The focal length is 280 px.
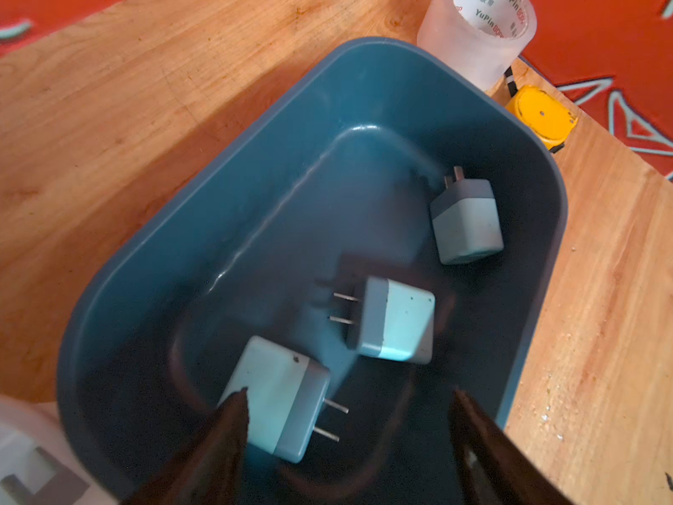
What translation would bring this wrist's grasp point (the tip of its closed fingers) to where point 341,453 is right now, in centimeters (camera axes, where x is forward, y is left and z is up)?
(6.3, 0.0, -5.6)

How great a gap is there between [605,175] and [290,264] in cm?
32.2

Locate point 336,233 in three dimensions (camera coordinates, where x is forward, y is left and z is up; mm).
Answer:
(195, -1, 13)

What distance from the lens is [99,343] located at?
11.1 centimetres

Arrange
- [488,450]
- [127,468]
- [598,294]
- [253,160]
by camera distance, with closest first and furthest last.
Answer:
[488,450]
[127,468]
[253,160]
[598,294]

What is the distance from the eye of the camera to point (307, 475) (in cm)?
15.3

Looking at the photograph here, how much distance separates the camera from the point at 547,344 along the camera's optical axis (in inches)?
8.16

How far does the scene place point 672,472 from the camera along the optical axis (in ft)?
0.644

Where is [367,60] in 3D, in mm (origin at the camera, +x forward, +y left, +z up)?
(178, -20, 115)

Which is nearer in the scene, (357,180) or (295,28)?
(357,180)

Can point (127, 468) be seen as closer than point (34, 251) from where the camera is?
Yes

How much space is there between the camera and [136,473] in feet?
0.321

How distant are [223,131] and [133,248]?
0.124m

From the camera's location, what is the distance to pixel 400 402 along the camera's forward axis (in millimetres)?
174

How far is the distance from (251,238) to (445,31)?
0.236 meters

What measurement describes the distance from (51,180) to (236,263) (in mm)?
121

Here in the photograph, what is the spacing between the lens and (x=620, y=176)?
0.904 feet

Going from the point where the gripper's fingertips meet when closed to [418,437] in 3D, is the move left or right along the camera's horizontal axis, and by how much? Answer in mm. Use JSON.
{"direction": "right", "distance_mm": 42}

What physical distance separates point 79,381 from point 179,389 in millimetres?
57

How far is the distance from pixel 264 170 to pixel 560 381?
24.3 cm

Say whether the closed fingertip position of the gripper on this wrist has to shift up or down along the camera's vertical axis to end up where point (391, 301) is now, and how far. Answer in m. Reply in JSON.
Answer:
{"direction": "up", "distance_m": 0.022}

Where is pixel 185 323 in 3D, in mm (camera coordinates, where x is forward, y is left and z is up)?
(161, 83, -36)

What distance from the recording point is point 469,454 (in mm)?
81

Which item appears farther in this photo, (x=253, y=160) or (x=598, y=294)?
(x=598, y=294)

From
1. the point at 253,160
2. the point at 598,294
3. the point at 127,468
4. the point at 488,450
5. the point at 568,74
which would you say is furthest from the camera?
the point at 568,74

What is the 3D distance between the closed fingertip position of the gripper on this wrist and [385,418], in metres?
0.089

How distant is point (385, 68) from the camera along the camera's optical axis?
0.186m
